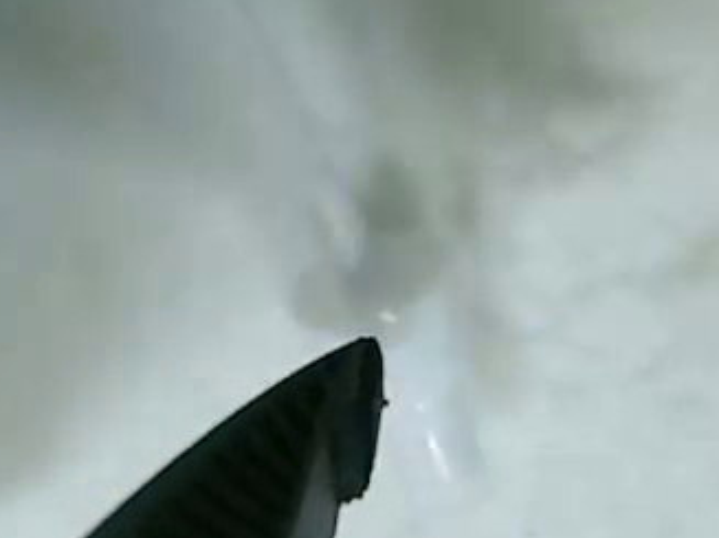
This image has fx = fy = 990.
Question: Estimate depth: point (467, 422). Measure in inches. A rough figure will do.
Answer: 6

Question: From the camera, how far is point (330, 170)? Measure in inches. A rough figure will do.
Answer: 6

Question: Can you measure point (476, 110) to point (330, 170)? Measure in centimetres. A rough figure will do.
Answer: 2

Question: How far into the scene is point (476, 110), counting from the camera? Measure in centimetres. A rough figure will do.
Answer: 14

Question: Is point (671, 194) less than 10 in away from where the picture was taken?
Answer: Yes.

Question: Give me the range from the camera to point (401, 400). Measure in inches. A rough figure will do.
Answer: 6

